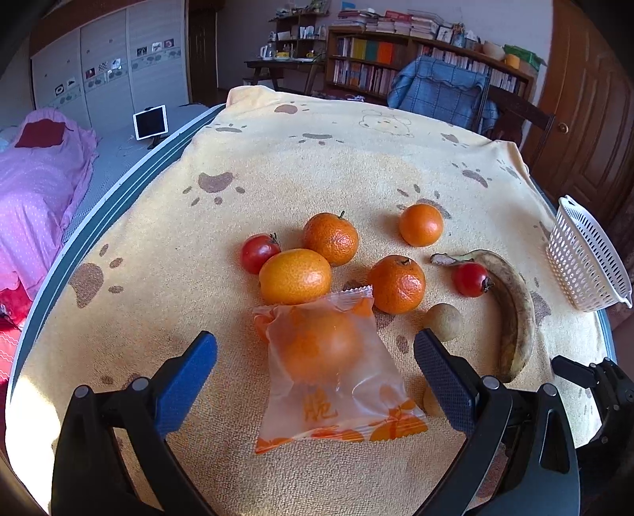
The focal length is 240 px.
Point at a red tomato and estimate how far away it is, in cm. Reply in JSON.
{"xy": [258, 248], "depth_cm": 15.9}
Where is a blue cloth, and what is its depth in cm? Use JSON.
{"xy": [432, 88], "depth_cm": 99.1}
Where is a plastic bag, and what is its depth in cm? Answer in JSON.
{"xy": [335, 378], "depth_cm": 9.0}
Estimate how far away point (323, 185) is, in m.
0.242
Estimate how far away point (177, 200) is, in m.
0.216
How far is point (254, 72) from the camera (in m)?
2.351
